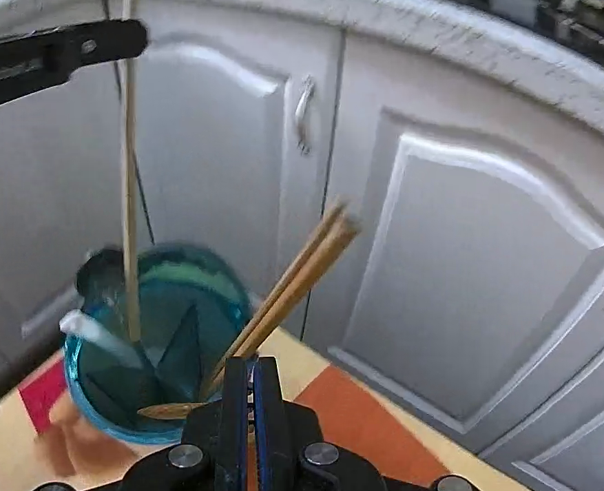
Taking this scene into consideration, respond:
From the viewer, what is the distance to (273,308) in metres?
0.201

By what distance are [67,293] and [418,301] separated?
0.738 m

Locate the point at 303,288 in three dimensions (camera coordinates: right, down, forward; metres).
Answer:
(0.001, 0.019, 0.186)

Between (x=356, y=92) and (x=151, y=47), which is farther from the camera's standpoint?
(x=151, y=47)

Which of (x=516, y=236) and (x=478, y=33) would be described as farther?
(x=516, y=236)

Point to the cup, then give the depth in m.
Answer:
(125, 415), 0.250 m

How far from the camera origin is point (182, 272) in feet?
0.908

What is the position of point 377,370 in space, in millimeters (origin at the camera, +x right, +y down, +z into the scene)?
(149, 237, 782)

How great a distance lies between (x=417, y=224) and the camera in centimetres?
53.4

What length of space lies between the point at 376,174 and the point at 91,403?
0.420m

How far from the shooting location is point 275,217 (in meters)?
0.693

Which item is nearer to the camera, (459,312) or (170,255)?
(170,255)

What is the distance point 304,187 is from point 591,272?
407 mm

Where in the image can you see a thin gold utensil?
(173,410)

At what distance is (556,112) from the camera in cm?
34.2

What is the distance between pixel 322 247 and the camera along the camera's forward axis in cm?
17.1

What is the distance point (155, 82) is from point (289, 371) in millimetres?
542

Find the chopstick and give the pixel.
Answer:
(129, 188)

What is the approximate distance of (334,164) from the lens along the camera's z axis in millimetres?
556

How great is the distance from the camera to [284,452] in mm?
82
